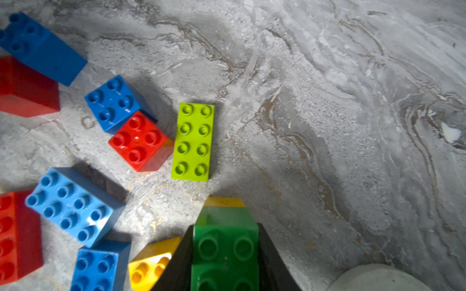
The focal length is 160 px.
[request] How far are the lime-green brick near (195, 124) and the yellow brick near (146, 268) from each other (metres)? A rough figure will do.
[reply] 0.11 meters
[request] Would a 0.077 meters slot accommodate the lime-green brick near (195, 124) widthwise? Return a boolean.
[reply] True
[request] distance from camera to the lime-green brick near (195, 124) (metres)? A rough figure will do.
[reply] 0.15 meters
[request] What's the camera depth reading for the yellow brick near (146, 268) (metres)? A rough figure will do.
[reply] 0.12 meters
